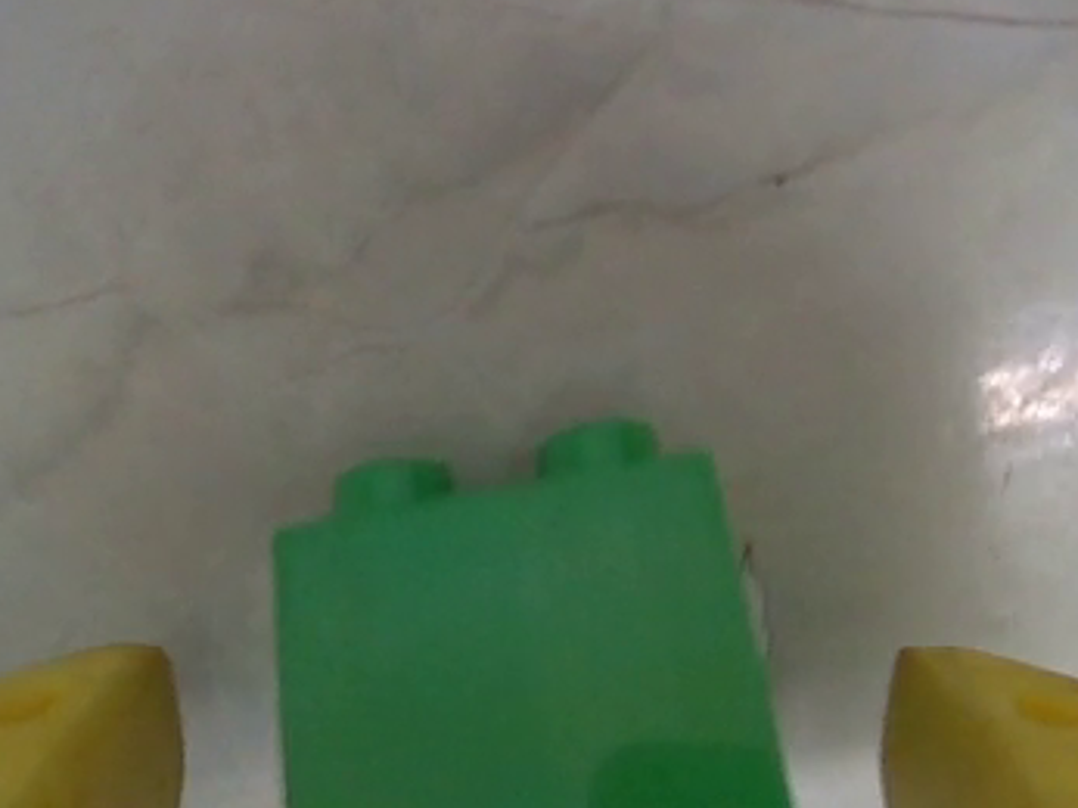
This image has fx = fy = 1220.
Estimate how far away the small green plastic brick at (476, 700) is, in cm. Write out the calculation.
Real size ≈ 3.2 cm
Opposite edges: (284, 735), (755, 651)
Size in the image = √((755 − 284)² + (735 − 651)²) = 478 px
Distance = focal length × real size ÷ size in the image = 1220 × 3.2 ÷ 478 = 8.2 cm
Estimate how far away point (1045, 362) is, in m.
0.097
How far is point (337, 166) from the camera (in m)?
0.091
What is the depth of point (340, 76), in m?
0.089
